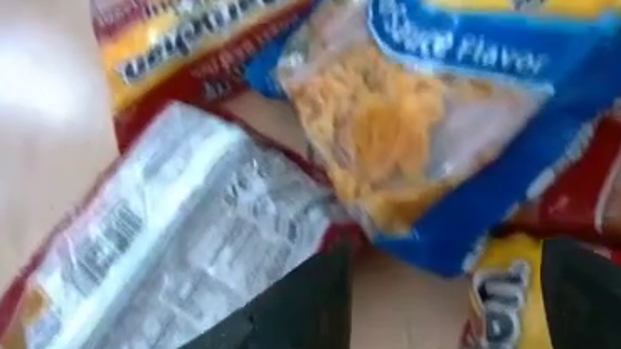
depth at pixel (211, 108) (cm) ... 24.8
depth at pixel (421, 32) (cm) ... 14.6
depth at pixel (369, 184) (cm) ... 13.8
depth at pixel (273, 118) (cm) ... 23.4
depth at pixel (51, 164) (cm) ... 27.5
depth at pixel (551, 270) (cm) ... 9.4
